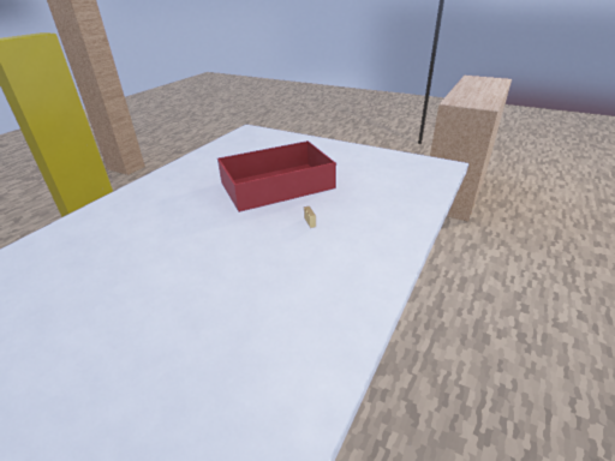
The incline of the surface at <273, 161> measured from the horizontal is 90 deg.
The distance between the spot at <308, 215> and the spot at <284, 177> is 0.154 m.
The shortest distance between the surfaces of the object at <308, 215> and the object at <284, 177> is 0.109 m.
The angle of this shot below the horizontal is 35 deg.
